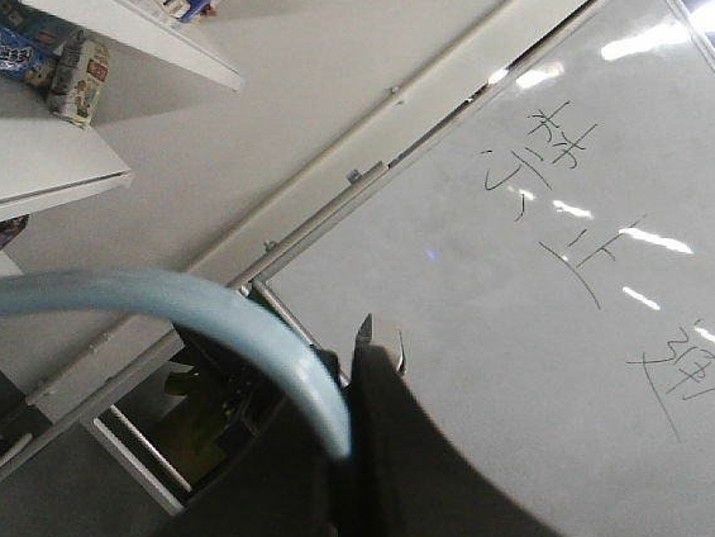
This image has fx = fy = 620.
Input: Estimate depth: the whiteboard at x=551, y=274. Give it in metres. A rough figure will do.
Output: 1.07 meters.
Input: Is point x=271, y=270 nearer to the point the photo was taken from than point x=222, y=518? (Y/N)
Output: N.
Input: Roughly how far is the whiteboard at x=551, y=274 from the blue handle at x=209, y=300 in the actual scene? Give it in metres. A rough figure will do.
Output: 1.05 meters.
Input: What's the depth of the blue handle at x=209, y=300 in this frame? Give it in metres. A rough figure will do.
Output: 0.08 meters.
